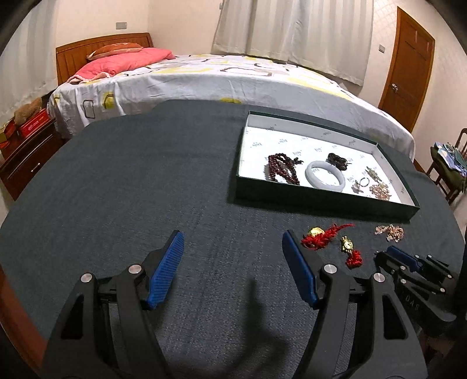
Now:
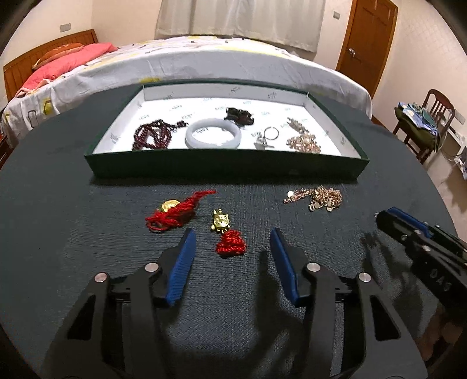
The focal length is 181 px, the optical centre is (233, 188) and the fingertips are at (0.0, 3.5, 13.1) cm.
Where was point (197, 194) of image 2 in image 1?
[340, 226]
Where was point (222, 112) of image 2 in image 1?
[321, 154]
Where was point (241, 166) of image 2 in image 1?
[350, 206]
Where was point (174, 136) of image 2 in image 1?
[296, 171]
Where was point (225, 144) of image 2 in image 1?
[335, 186]
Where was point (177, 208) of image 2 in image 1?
[325, 234]
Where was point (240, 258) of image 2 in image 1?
[358, 269]
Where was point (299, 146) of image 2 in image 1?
[377, 193]
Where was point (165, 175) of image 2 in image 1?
[296, 205]
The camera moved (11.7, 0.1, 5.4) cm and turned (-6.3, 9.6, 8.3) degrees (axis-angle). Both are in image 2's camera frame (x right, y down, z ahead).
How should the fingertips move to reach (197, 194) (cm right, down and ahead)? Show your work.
In image 1: (340, 226)
Lens distortion: too large to triangulate
Depth by eye ≈ 13.5 cm
Right of the camera = (x - centre x) * depth / focal length = (197 - 233) * 13.5 / 181 = -2.7 cm
Down from the camera = (y - centre y) * depth / focal length = (194 - 188) * 13.5 / 181 = 0.4 cm
Offset = (right, down, depth) - fingertips = (-2.7, 0.4, 13.5) - (0.0, 3.5, 13.1) = (-2.7, -3.1, 0.4) cm
Would closing now pinch that exact spot? no
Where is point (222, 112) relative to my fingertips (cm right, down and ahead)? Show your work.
In image 1: (321, 154)
Lens distortion: too large to triangulate
Depth by eye ≈ 26.5 cm
Right of the camera ≈ -1.7 cm
Down from the camera ≈ -12.0 cm
Offset = (right, down, depth) - fingertips = (-1.7, -12.0, 26.5) - (0.0, 3.5, 13.1) = (-1.7, -15.5, 13.4) cm
Would closing now pinch that exact spot? no
